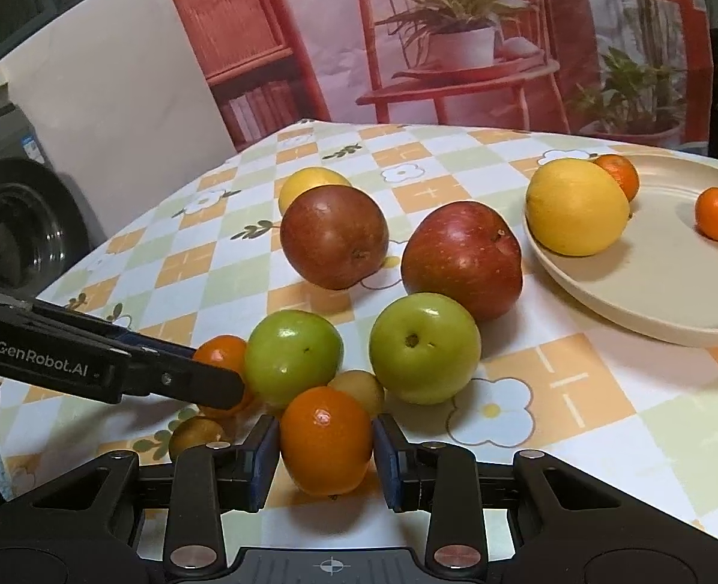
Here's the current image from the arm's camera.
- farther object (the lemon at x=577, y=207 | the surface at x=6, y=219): The surface at x=6, y=219
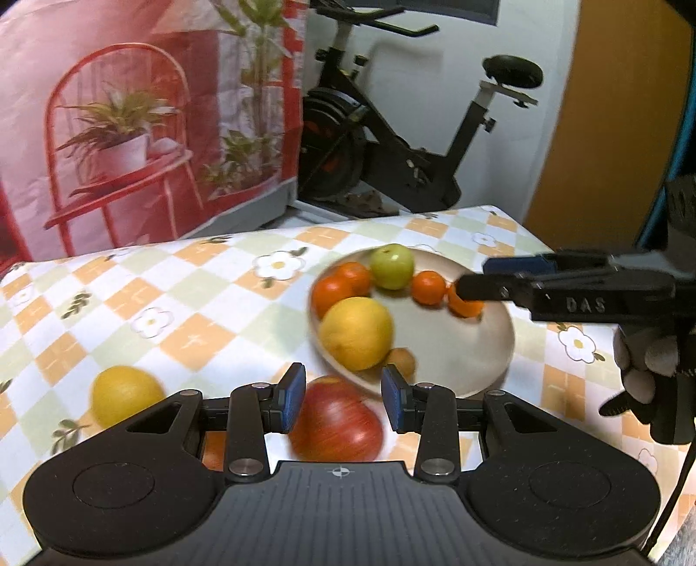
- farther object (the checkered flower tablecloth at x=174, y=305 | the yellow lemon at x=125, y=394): The checkered flower tablecloth
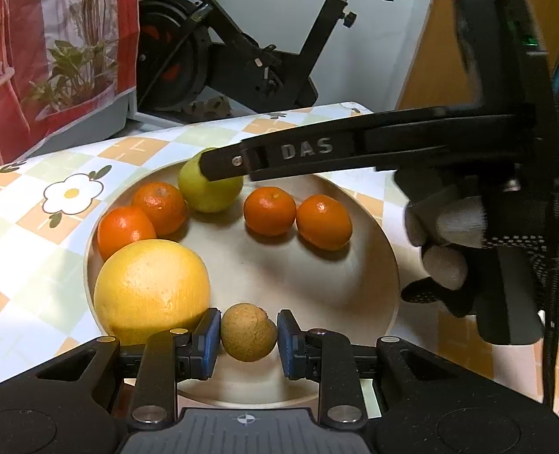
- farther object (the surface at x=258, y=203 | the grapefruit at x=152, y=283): The surface at x=258, y=203
